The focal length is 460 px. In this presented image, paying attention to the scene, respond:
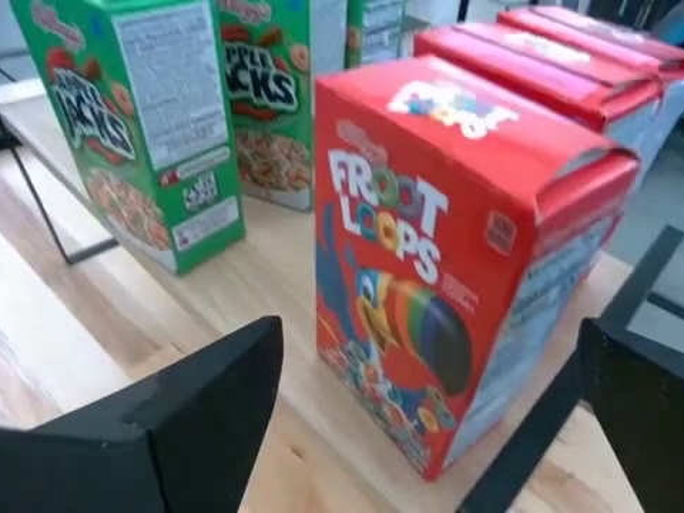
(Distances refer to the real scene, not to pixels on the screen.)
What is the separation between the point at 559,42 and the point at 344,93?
96 millimetres

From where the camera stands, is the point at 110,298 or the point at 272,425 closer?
the point at 272,425

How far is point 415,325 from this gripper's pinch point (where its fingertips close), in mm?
20

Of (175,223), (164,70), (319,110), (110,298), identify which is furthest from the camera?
(110,298)

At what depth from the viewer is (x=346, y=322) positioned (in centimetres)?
16.3

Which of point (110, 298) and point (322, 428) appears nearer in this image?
point (322, 428)

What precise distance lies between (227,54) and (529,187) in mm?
194

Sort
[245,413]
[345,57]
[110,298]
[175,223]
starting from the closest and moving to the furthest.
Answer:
[245,413], [175,223], [345,57], [110,298]

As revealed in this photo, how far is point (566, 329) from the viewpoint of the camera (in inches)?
8.49

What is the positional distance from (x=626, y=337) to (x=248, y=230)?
209 millimetres

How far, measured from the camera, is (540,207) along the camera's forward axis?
8.4 centimetres

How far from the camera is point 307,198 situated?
0.885 ft

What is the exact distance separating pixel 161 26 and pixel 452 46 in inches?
4.01

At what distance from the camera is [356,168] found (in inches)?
4.78

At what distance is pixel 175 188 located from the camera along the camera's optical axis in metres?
0.206

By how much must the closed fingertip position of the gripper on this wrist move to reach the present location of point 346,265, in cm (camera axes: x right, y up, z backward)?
(-2.0, 1.6, -4.0)

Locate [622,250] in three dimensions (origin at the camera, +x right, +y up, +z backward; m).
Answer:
(1.196, 0.028, -1.849)

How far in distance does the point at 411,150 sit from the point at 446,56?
6.2 centimetres

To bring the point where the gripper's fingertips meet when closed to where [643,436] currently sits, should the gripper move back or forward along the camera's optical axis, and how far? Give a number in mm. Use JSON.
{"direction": "back", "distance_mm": 30}

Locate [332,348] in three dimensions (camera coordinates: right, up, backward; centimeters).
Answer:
(-0.3, -3.6, -18.4)

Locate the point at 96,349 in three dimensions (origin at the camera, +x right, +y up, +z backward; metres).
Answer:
(-0.191, -0.073, -0.381)

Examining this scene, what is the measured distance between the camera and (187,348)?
384 millimetres

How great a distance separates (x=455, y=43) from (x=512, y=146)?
0.069 metres

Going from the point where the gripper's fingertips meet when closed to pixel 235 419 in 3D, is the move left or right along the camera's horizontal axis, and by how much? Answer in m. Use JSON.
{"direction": "left", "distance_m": 0.041}

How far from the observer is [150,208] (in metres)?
0.210

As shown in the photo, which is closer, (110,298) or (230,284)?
(230,284)

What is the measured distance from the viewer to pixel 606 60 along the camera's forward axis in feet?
0.472
